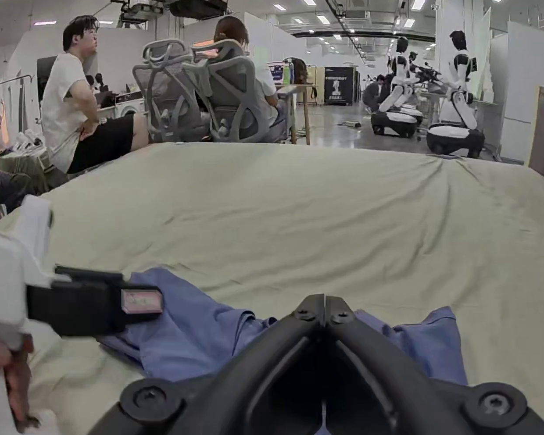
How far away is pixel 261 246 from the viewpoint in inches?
17.29

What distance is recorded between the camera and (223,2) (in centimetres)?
531.1

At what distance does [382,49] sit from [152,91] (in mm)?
6796

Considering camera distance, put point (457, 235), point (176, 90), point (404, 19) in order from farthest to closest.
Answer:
point (404, 19)
point (176, 90)
point (457, 235)

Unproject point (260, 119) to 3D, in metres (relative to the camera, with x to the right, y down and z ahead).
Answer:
(-0.088, -0.599, 1.472)

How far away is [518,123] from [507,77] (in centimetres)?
56.9

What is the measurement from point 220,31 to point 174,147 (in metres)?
0.684

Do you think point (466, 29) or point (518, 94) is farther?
point (466, 29)

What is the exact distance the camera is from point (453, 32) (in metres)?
1.756

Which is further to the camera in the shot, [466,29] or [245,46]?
[466,29]

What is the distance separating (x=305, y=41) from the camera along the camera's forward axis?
6.434m

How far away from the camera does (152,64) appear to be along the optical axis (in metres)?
1.414

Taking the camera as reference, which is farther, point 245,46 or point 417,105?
point 417,105

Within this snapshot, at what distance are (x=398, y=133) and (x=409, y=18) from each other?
16.182 feet

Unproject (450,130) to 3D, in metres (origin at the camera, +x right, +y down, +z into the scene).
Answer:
(2.052, -1.004, 2.261)

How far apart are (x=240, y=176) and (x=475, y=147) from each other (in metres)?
2.770

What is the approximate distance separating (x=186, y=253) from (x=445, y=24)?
20.756 feet

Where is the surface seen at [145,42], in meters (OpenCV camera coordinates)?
(-4.116, -4.900, 5.712)

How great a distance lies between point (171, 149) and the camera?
1.163 meters

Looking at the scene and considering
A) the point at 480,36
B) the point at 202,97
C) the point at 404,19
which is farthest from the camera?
the point at 404,19

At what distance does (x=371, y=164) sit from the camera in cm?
78.3

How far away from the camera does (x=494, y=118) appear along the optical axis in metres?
2.069

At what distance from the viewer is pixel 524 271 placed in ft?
0.863
